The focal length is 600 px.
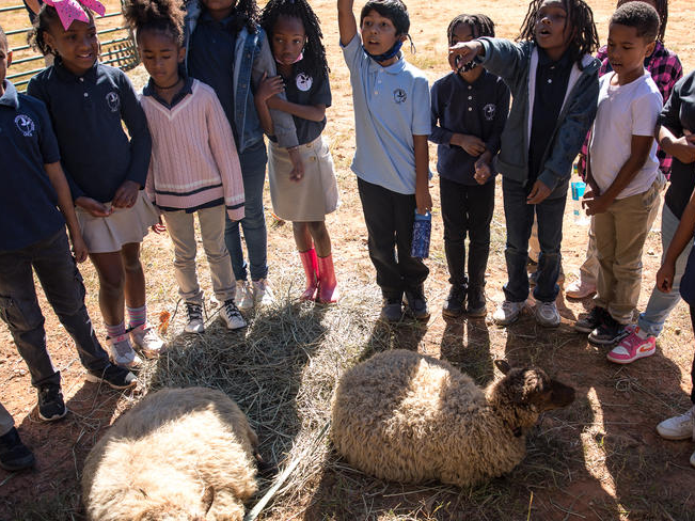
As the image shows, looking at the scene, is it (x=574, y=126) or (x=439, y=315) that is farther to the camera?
(x=439, y=315)

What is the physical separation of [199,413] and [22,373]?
221 centimetres

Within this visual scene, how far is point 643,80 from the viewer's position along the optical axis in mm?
4085

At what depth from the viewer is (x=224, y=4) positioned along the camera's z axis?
15.3 ft

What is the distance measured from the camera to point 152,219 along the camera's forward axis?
483 cm

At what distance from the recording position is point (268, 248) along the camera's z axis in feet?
21.9

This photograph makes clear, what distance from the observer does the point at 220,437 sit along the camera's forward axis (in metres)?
3.80

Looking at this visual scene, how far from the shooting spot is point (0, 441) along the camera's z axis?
4.18m

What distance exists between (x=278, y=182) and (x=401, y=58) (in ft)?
4.88

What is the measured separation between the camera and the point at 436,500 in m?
3.62

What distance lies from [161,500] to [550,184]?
129 inches

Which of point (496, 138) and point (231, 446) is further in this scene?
point (496, 138)

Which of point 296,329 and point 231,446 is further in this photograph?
point 296,329

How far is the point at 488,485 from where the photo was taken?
367 centimetres

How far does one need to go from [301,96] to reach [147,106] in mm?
1152

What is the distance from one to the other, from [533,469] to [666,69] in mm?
3232

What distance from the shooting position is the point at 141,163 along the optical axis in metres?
4.51

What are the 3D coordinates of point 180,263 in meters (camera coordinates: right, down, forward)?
(-1.36, 0.03, 5.09)

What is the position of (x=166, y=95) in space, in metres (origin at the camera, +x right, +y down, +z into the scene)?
(-1.30, -1.18, 4.56)

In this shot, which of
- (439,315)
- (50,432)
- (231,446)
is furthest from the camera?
(439,315)

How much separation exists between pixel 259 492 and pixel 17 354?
2865 mm

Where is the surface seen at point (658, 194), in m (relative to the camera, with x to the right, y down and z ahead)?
(2.42, -0.51, 4.50)

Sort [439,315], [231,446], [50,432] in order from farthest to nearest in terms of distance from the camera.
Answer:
1. [439,315]
2. [50,432]
3. [231,446]
